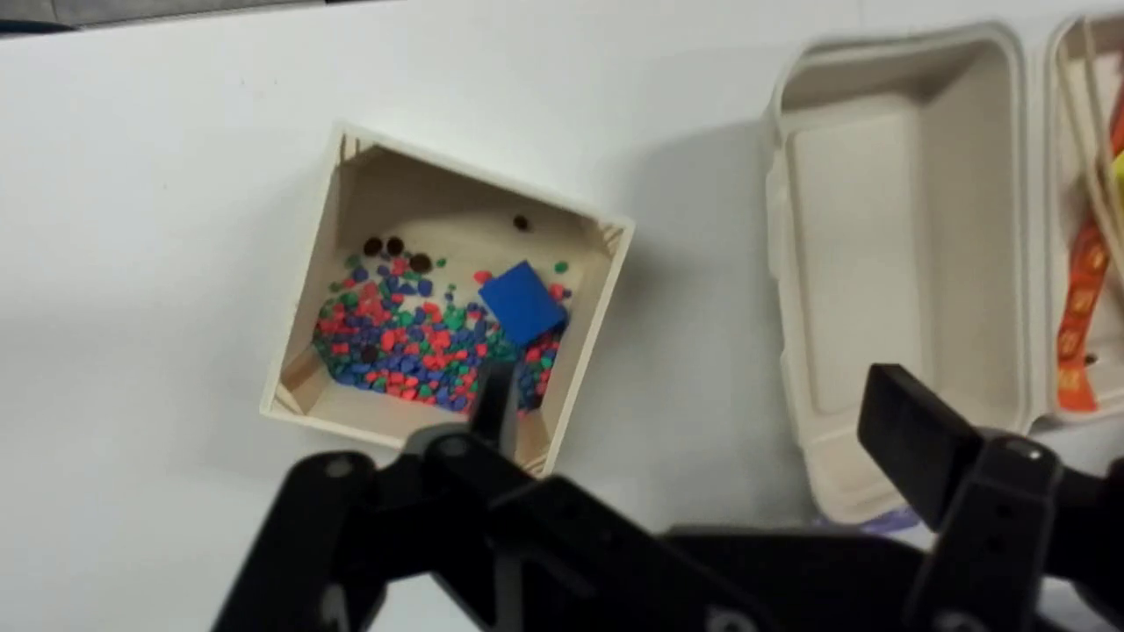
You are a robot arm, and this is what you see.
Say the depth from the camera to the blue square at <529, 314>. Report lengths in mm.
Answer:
328 millimeters or so.
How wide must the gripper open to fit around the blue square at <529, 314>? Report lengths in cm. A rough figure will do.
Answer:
Somewhere near 3 centimeters.
